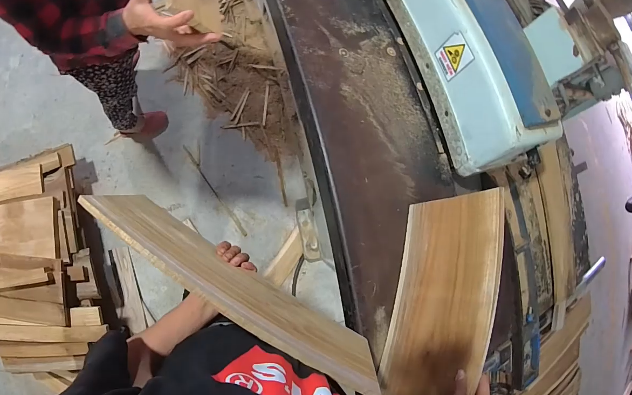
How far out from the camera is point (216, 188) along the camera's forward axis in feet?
4.802

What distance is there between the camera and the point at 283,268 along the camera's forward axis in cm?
141.4

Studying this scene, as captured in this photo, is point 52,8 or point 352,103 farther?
point 352,103

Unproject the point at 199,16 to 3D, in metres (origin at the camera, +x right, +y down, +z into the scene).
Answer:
(-0.148, -0.246, 0.380)

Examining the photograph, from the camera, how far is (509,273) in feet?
2.406

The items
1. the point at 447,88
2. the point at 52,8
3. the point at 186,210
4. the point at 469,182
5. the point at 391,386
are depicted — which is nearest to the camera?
the point at 52,8

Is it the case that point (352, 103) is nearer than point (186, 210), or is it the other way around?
point (352, 103)

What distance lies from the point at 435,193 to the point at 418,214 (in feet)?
0.298

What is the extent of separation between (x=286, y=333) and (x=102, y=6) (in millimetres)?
728

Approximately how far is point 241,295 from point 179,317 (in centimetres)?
10.0

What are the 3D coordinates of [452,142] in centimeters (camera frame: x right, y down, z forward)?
(30.9, -11.3, 69.0)

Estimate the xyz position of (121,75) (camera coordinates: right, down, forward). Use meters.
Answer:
(-0.531, -0.342, 0.765)

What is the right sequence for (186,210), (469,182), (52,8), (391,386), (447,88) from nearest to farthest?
(52,8), (391,386), (447,88), (469,182), (186,210)

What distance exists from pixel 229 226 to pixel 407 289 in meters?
0.990

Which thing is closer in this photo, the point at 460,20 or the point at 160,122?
the point at 460,20

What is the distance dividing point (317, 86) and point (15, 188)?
1.175 m

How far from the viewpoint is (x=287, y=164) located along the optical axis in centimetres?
156.3

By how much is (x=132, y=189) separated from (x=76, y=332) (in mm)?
708

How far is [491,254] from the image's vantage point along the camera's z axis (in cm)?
49.2

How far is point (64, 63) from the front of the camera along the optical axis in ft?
2.022

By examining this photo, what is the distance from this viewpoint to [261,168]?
152.4 cm

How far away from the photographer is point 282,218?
152.1cm

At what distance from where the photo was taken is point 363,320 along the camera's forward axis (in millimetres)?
625
